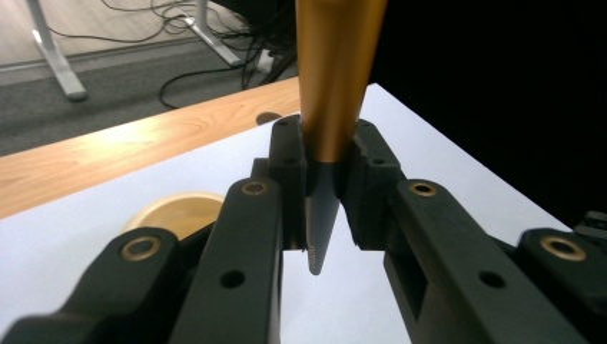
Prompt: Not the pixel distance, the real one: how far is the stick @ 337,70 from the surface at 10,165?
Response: About 0.411 meters.

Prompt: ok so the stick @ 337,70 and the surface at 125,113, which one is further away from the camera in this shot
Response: The surface at 125,113.

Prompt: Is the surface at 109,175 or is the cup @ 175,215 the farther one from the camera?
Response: The surface at 109,175.

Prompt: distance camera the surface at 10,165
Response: About 0.330 meters.

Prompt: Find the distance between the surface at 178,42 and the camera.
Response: About 1.648 meters.

